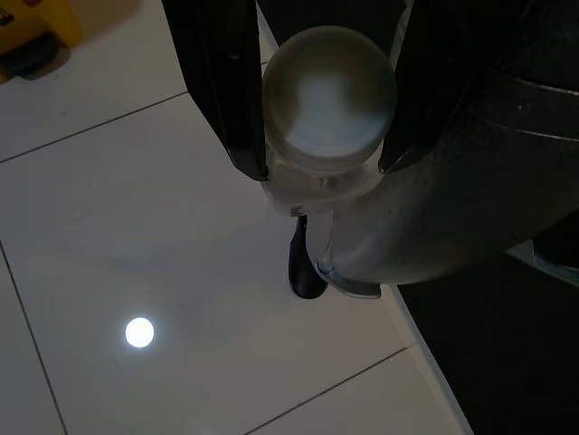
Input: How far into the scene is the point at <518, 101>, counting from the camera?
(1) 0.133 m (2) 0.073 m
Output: 2
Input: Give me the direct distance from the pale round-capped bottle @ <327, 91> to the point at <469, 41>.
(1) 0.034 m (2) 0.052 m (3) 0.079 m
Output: 1
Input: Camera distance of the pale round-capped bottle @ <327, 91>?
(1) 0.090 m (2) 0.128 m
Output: 1
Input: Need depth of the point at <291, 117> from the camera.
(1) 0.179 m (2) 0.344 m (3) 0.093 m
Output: 3
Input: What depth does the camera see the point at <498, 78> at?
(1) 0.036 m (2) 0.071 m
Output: 2
